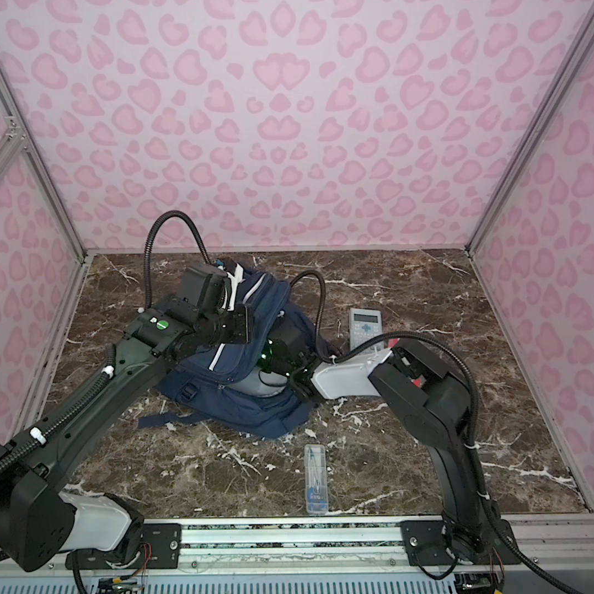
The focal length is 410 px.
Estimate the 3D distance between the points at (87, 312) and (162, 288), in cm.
20.5
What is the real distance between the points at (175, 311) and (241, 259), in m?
0.629
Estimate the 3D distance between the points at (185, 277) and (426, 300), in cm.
76.9
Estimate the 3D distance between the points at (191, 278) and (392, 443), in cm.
58.8
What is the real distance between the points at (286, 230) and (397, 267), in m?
0.339
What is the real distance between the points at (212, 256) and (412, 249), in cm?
59.8
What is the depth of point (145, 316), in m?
0.557
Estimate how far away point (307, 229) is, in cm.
122.1
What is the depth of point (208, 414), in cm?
87.7
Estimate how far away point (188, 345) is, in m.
0.562
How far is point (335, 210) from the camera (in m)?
1.172
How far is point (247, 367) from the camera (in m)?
0.772
